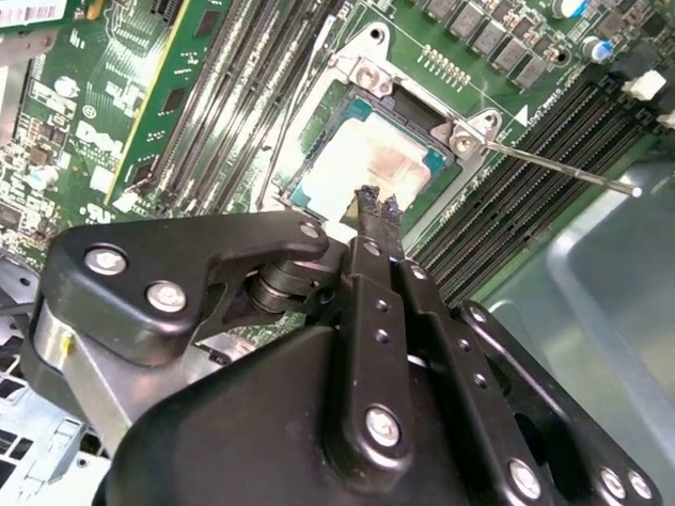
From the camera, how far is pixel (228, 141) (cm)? 17.4 centimetres
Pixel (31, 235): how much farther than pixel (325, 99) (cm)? 4.0 centimetres
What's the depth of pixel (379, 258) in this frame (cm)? 12.0 centimetres
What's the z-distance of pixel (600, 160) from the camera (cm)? 17.3 centimetres
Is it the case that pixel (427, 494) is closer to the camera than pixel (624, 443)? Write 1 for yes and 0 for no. 1
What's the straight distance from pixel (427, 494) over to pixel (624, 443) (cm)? 10.2 centimetres
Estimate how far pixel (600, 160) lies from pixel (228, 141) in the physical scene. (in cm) 15.4 centimetres
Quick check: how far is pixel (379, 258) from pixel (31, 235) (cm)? 18.5 centimetres
